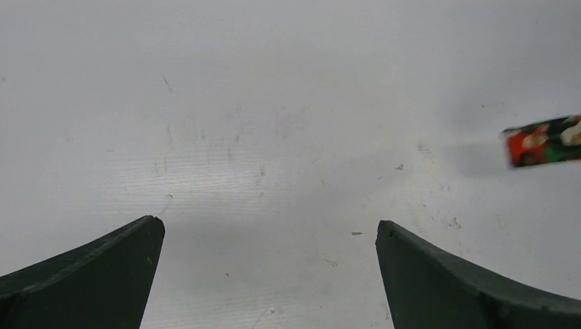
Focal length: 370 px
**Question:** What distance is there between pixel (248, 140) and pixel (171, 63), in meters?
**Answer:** about 0.112 m

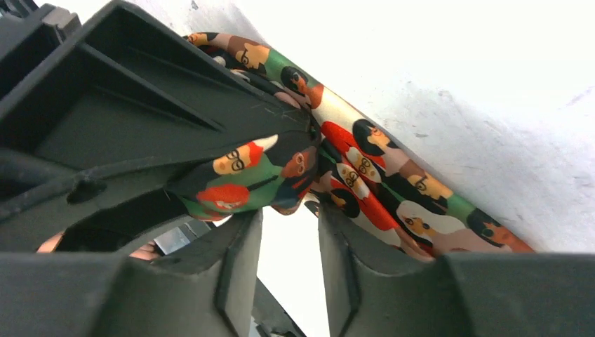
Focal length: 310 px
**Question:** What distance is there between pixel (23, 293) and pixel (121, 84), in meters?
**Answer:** about 0.081 m

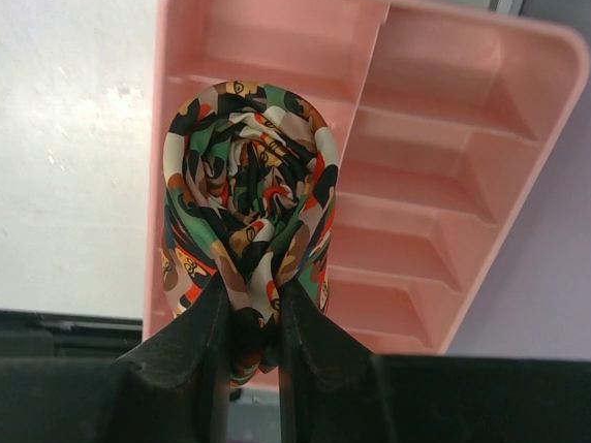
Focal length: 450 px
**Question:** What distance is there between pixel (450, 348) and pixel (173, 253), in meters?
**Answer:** about 0.379 m

